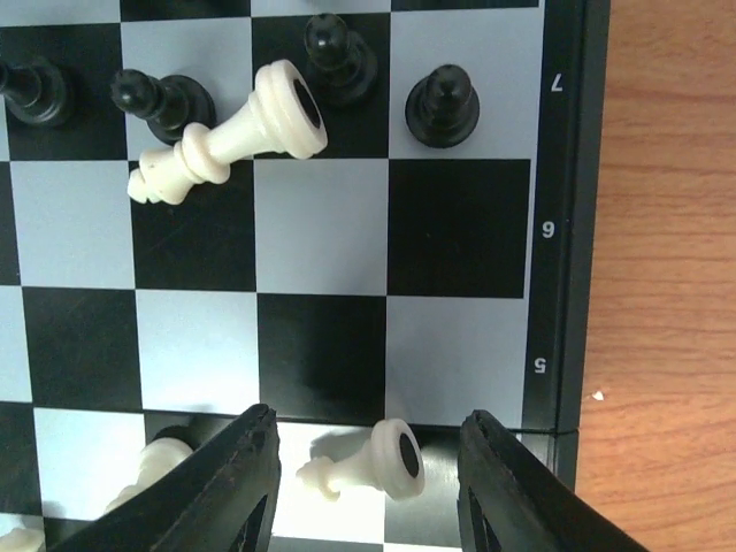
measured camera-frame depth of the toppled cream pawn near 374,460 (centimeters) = 9.9
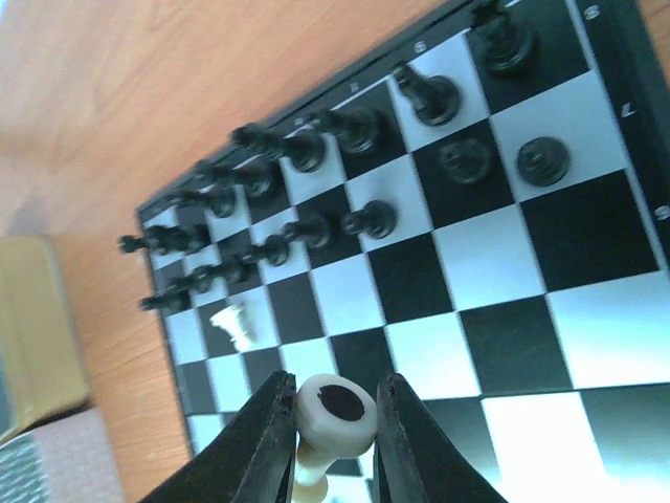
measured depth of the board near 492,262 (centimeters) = 14.4
